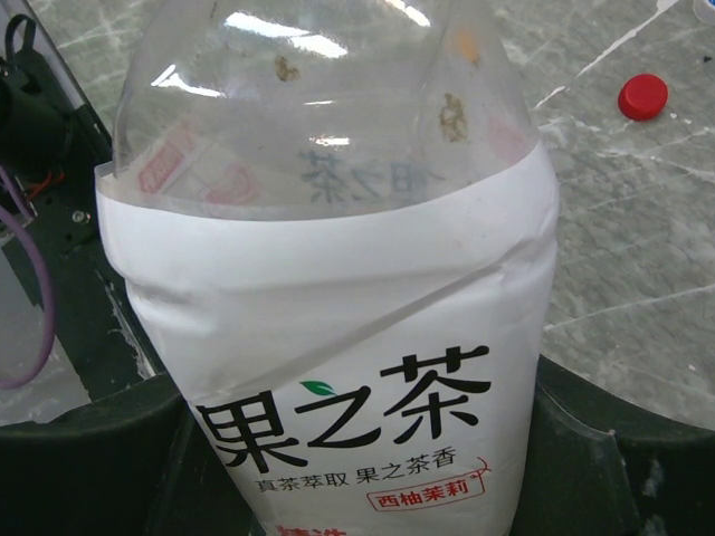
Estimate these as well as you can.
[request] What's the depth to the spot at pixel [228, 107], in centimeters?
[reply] Approx. 7.2 centimeters
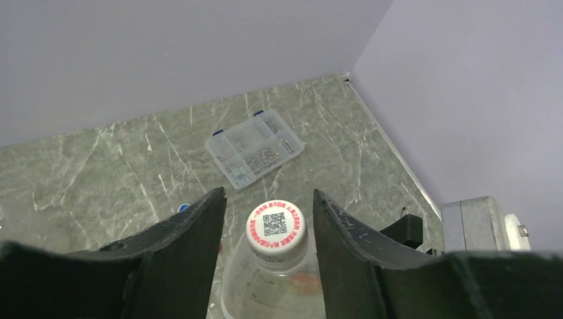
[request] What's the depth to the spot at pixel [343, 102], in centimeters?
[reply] Approx. 86.4 centimeters
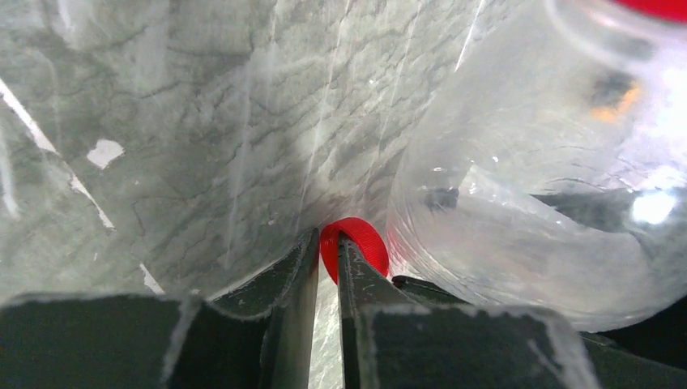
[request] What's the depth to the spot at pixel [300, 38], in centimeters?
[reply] Approx. 10.2 centimeters
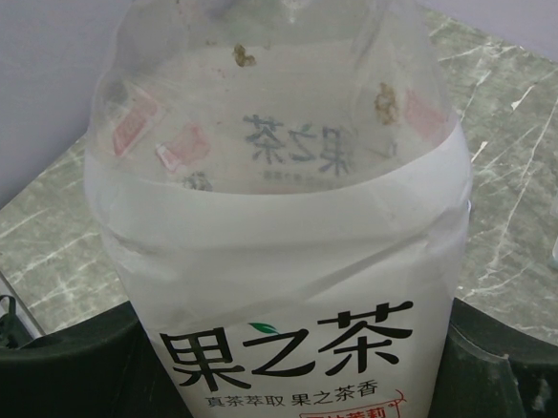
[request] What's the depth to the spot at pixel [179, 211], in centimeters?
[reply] Approx. 6.6 centimeters
